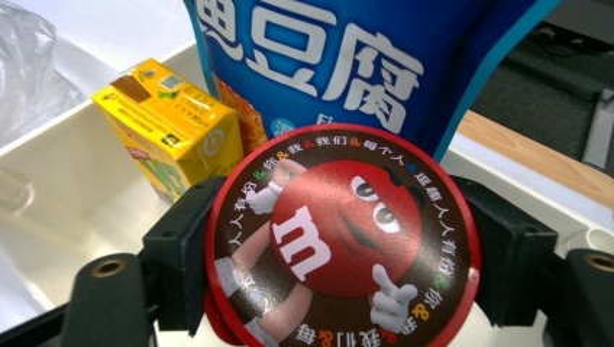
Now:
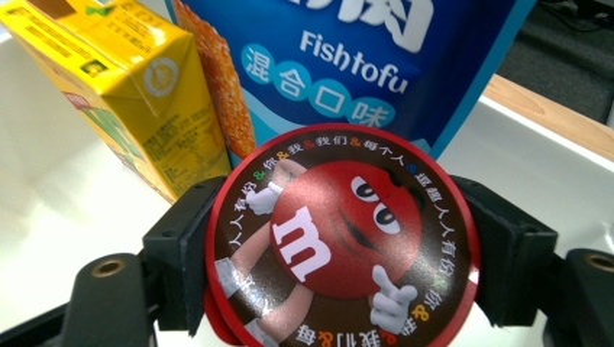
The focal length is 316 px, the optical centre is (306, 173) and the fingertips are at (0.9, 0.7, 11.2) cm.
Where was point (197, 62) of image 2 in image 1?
[237, 129]
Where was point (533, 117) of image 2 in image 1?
[504, 149]
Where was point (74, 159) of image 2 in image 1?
[121, 195]
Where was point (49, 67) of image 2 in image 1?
[125, 132]
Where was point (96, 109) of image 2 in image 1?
[155, 161]
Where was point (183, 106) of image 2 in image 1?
[224, 159]
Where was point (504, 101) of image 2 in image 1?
[479, 136]
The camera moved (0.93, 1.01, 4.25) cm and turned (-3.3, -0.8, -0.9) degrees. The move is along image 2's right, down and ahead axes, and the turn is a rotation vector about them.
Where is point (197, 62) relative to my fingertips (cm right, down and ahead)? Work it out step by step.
In image 1: (237, 129)
Lens distortion: small
Without the rotation = (237, 129) rotated by (3.3, 0.8, 0.9) degrees = (242, 109)
Shift in y = 109 - 62 = 47 px
Pixels from centre = 109 - 173 = -64 px
Depth = (focal length * move down - pixels from centre * move ahead) / shift = (316 * 1.01 - (-64) * 4.25) / 47 = (319.16 - (-272)) / 47 = 591.16 / 47 = 12.6 cm
Right of the camera = (x - centre x) * depth / focal length = (197 - 306) * 12.6 / 316 = -4.3 cm
Down from the camera = (y - centre y) * depth / focal length = (62 - 173) * 12.6 / 316 = -4.4 cm
Offset = (right, down, depth) - fingertips = (-4.3, -4.4, 12.6) - (0.9, 0.7, 11.2) = (-5.2, -5.1, 1.4) cm
If I closed now, would that point be between the fingertips? no
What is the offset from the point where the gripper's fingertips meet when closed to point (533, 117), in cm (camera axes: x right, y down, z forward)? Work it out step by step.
In image 1: (504, 149)
Lens distortion: small
Without the rotation = (504, 149) rotated by (3.3, 0.8, 0.9) degrees = (512, 133)
Shift in x = 512 - 533 = -21 px
Pixels from centre = 512 - 306 = 206 px
Depth = (focal length * move right - pixels from centre * move ahead) / shift = (316 * 0.93 - 206 * 4.25) / (-21) = (293.88 - 875.5) / (-21) = -581.62 / (-21) = 27.7 cm
Right of the camera ~ 20.1 cm
Down from the camera ~ -5.0 cm
Offset = (right, down, depth) - fingertips = (20.1, -5.0, 27.7) - (0.9, 0.7, 11.2) = (19.2, -5.7, 16.5) cm
If I closed now, would that point be between the fingertips? no
